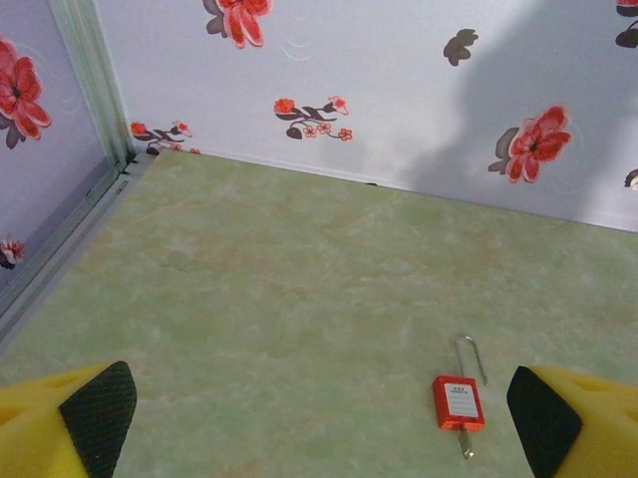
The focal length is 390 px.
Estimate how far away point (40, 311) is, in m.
0.413
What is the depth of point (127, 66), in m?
0.541
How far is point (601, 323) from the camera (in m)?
0.473
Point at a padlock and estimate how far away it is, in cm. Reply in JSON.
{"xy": [457, 400], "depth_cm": 36.8}
